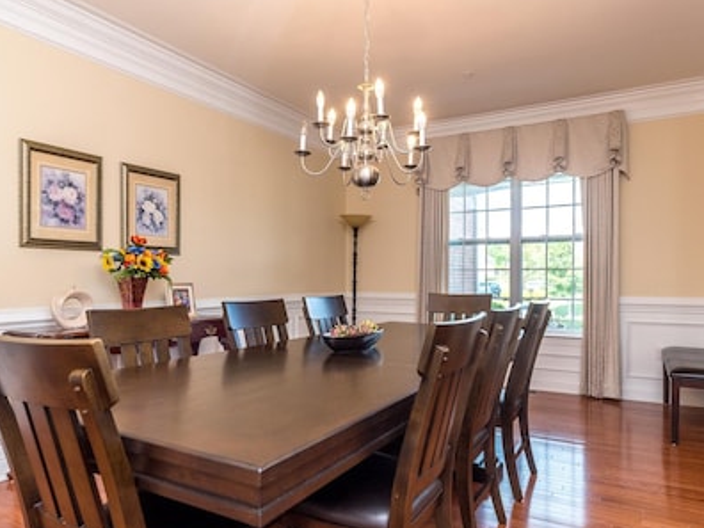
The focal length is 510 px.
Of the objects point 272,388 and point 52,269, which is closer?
point 272,388

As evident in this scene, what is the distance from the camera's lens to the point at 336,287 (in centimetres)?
573

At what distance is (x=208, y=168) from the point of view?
13.4 feet

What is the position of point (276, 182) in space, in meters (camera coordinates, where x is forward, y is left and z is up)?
(4.83, 0.72, 0.77)

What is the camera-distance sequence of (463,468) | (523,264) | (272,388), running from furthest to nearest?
(523,264) > (463,468) > (272,388)

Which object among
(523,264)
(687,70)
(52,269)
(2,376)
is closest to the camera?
(2,376)

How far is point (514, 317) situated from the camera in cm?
209

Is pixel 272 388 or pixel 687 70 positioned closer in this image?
pixel 272 388

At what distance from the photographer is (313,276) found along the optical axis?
5324 millimetres

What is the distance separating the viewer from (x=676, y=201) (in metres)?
4.39

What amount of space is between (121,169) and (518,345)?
2724 mm

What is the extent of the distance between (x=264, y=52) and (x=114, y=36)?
966mm

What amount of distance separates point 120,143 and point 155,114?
0.39 meters

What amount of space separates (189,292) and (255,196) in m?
1.18

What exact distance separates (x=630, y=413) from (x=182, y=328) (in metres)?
3.54

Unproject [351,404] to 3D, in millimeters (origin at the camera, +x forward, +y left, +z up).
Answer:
(1408, 3, -393)

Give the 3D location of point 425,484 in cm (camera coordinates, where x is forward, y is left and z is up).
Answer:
(148, -22, -65)

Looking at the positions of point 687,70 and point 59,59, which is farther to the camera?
point 687,70

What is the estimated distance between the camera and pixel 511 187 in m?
5.10

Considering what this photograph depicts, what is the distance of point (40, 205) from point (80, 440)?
228cm

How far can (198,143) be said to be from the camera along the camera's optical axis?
400cm

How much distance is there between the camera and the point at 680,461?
2.97 meters

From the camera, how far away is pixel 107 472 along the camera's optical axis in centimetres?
101
